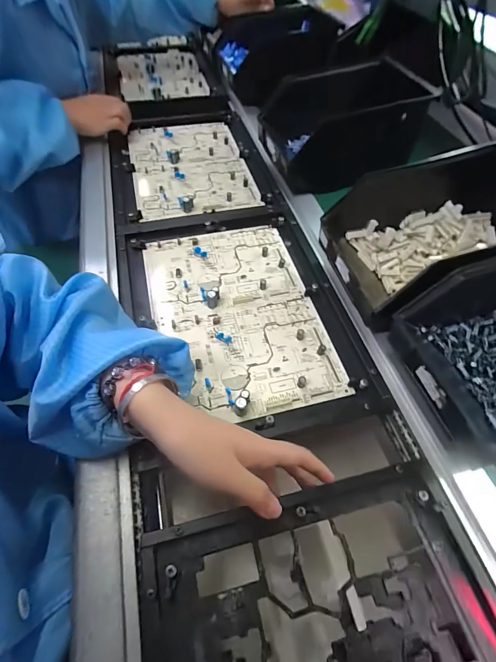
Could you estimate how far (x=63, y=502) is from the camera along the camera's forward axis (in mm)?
338

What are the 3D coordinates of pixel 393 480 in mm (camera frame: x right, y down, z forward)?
(129, 133, 302)

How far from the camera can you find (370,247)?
1.476ft

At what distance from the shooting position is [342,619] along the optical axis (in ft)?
0.840

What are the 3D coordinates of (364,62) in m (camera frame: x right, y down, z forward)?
(0.193, -0.447, 0.565)

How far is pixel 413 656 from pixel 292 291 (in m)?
0.356

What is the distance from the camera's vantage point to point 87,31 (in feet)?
2.607

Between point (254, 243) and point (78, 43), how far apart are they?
52.2 centimetres

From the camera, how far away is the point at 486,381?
0.347m

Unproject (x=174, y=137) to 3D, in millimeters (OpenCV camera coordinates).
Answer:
(-145, -382, 668)

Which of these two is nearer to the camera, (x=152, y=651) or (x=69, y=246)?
(x=152, y=651)

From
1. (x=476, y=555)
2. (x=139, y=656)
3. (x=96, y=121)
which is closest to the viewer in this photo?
(x=139, y=656)

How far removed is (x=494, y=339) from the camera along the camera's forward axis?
14.62 inches

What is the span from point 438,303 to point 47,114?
2.067 ft

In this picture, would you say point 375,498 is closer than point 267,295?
Yes

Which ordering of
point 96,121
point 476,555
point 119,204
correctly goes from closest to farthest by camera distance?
point 476,555
point 119,204
point 96,121

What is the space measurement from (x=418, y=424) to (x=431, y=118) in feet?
1.465

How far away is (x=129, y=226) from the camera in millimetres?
504

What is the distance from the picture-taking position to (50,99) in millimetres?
528

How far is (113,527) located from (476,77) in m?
0.539

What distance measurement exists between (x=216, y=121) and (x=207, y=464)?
0.732 m

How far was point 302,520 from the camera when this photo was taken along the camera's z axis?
0.289 metres

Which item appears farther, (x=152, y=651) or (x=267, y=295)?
(x=267, y=295)
